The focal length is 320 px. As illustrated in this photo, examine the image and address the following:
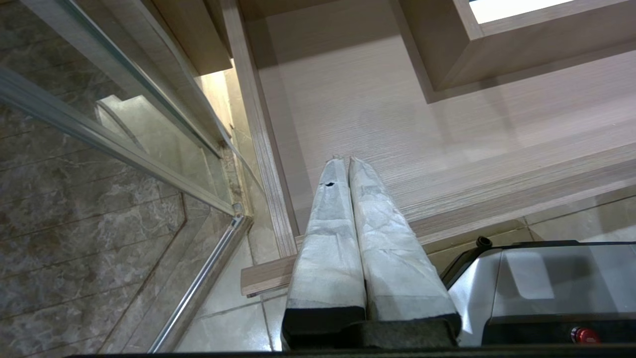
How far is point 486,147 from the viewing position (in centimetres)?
44.2

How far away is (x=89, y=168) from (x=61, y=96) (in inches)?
21.78

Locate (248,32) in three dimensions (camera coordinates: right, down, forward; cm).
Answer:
(-10.3, -22.3, 48.4)

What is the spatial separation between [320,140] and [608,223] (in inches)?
26.52

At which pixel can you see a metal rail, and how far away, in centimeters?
[128, 154], 28.4 centimeters

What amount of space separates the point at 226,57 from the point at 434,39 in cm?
31.2

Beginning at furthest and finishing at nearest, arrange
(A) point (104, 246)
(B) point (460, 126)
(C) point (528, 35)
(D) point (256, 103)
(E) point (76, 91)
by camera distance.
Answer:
(A) point (104, 246) → (B) point (460, 126) → (C) point (528, 35) → (D) point (256, 103) → (E) point (76, 91)

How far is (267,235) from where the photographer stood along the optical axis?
0.659m

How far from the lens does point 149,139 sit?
0.348 m

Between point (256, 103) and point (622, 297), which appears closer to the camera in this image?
point (256, 103)

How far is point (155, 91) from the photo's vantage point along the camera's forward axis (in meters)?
0.404

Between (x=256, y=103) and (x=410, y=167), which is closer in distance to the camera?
(x=256, y=103)

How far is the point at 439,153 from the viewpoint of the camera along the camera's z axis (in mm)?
438

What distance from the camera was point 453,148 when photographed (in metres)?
0.440

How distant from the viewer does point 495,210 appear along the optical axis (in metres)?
0.217

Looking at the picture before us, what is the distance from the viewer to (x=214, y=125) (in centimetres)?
59.5

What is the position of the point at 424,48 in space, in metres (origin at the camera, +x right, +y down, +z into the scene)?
(0.157, -0.186, 0.456)

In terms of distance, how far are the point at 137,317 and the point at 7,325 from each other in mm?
241
